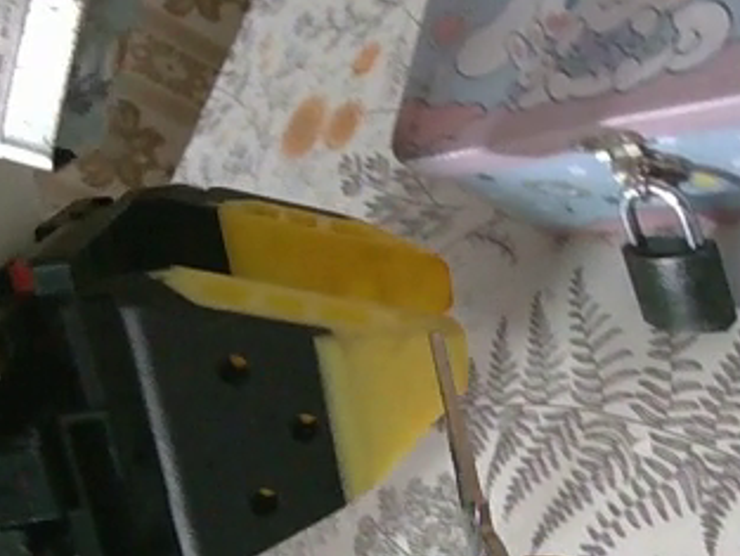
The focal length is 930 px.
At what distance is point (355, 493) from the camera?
0.183 m

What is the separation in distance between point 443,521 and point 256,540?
170 millimetres

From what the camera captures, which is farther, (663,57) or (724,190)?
(724,190)

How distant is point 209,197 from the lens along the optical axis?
0.823 ft

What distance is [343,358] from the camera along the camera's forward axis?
174 mm

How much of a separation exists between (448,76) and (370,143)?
168 mm

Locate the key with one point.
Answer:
[469,453]

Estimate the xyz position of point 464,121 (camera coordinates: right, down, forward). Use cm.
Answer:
(3.0, -4.9, 28.7)

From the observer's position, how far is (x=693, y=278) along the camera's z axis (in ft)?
0.856

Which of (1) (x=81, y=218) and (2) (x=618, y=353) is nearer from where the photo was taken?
(1) (x=81, y=218)

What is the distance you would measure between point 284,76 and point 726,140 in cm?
37.9

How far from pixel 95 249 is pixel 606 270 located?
180 millimetres

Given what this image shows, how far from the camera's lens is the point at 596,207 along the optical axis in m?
0.305

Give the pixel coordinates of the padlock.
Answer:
[677,270]

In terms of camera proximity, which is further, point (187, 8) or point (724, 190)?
point (187, 8)

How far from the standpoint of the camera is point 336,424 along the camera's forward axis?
0.178 metres

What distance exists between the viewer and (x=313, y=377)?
175mm

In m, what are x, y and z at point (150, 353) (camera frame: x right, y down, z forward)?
(-0.039, 0.014, 0.173)

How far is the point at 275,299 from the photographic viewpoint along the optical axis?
0.611 ft
